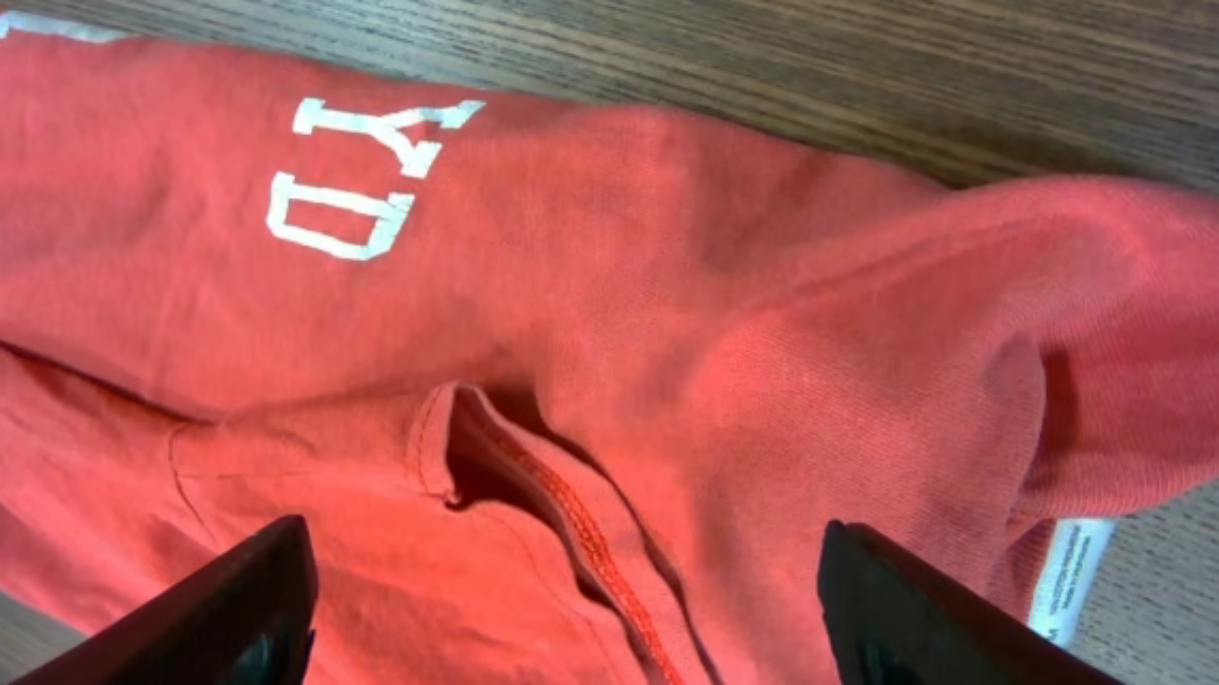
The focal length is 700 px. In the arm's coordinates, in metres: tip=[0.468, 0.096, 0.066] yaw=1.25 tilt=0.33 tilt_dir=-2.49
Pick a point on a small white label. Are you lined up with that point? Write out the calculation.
Small white label: pixel (1081, 534)
Where the gripper would land: (652, 407)
Error right in the picture: about 0.089 m
Error up in the picture: about -0.025 m
Picture right, in the arm's axes = (cos(yaw), sin(yaw)) = (cos(1.25), sin(1.25)) = (0.315, 0.949)
Picture up, in the arm's axes = (-sin(yaw), cos(yaw)) = (-0.949, 0.315)
Move = error right * picture right + error up * picture up = 0.089 * (0.315, 0.949) + (-0.025) * (-0.949, 0.315) = (0.052, 0.077) m
New position = tip + move = (0.468, 0.096) + (0.052, 0.077) = (0.520, 0.173) m
Length of the move = sqrt(0.052^2 + 0.077^2) = 0.093 m
Lined up (within 0.02 m)? 0.093 >= 0.02, so no
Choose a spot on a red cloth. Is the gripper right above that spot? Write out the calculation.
Red cloth: pixel (690, 340)
Where the gripper would land: (652, 407)
Error right in the picture: about 0.008 m
Error up in the picture: about 0.015 m
Picture right, in the arm's axes = (cos(yaw), sin(yaw)) = (cos(1.25), sin(1.25)) = (0.315, 0.949)
Picture up, in the arm's axes = (-sin(yaw), cos(yaw)) = (-0.949, 0.315)
Move = error right * picture right + error up * picture up = 0.008 * (0.315, 0.949) + 0.015 * (-0.949, 0.315) = (-0.012, 0.012) m
New position = tip + move = (0.468, 0.096) + (-0.012, 0.012) = (0.456, 0.108) m
Length of the move = sqrt((-0.012)^2 + 0.012^2) = 0.017 m
Lined up (within 0.02 m)? 0.017 < 0.02, so yes
